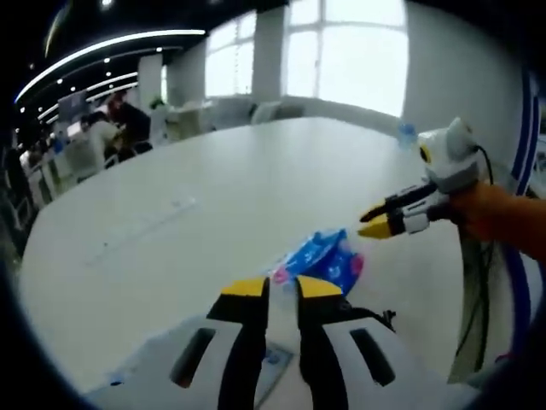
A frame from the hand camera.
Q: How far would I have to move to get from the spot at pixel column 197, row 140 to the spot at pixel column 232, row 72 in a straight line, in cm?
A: 298.4
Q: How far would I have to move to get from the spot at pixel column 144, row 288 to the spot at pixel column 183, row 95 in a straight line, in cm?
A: 556.7
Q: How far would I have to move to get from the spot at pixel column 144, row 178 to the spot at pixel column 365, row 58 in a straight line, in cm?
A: 237.5
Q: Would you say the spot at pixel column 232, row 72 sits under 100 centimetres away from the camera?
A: No
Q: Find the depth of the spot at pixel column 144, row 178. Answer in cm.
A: 46.7
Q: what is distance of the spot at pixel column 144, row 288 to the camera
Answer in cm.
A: 18.8
